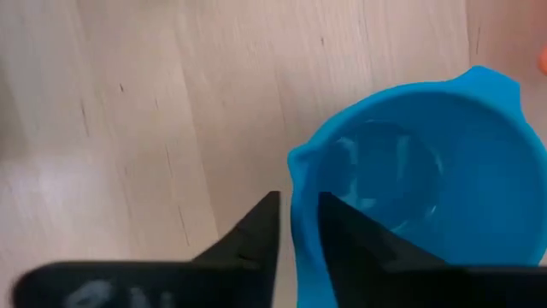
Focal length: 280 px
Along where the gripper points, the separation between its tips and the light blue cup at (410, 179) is 0.020 m.
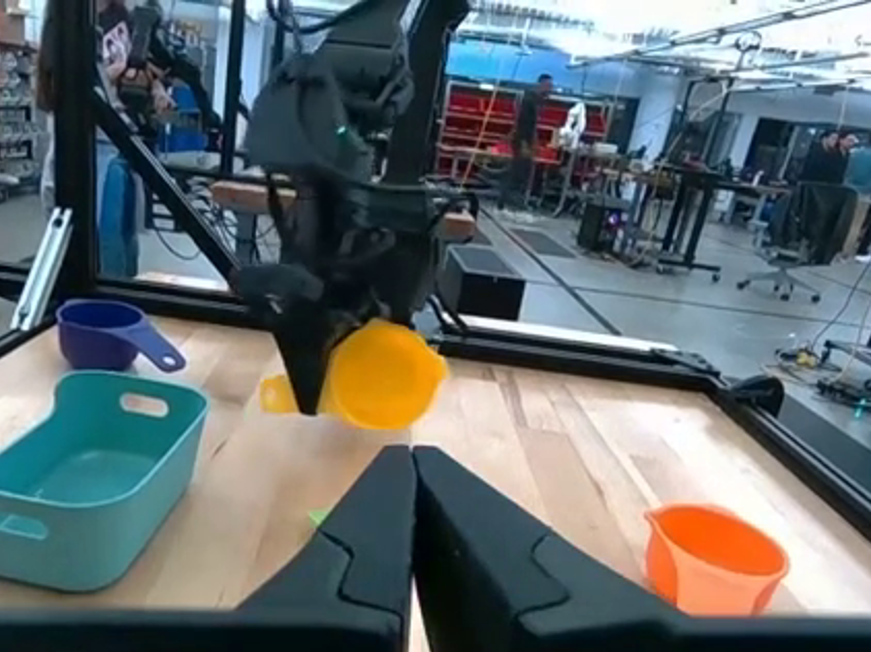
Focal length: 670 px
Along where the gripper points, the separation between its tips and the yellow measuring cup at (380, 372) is 0.362 m.
